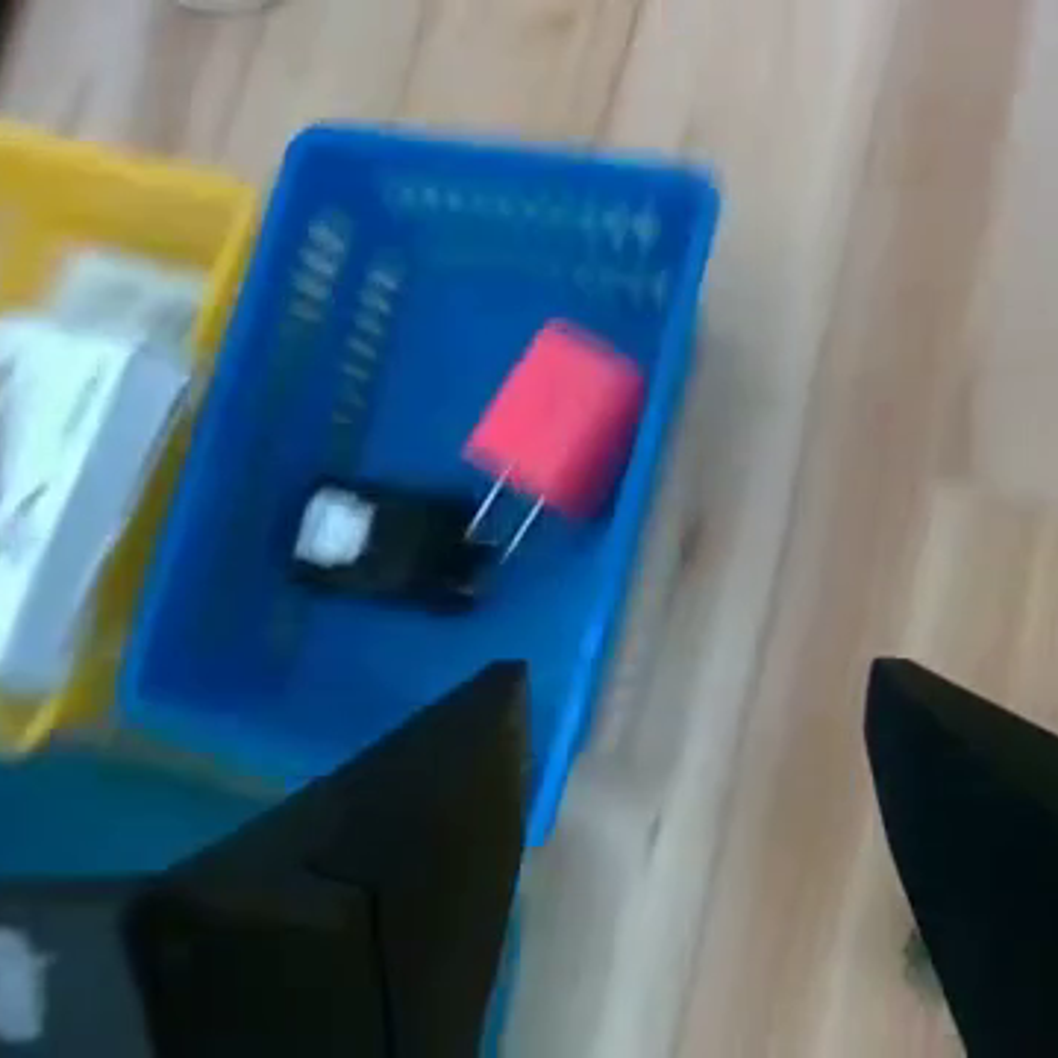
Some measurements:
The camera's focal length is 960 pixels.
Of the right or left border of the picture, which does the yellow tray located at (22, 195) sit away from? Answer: Right.
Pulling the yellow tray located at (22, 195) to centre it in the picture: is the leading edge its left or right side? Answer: Right.
